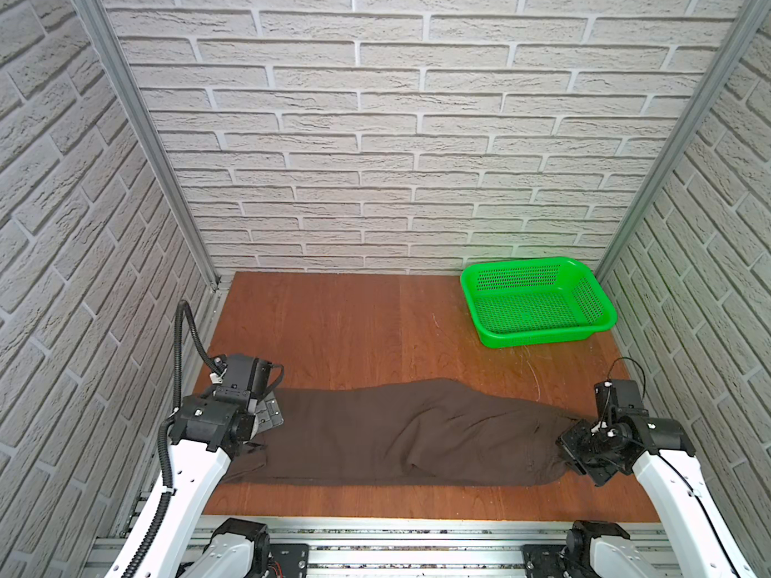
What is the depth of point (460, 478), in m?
0.85
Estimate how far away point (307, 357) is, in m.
1.08
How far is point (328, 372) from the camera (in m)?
1.04
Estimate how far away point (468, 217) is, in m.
1.12
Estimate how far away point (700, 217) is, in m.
0.88
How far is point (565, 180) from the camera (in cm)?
104.1
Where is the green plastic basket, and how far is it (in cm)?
(531, 300), 119.9 cm
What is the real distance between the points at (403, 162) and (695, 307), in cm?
74.1
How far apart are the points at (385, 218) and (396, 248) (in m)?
0.11
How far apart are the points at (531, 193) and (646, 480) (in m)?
0.77
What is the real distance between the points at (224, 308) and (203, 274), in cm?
14.7
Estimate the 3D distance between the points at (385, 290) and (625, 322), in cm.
70.0
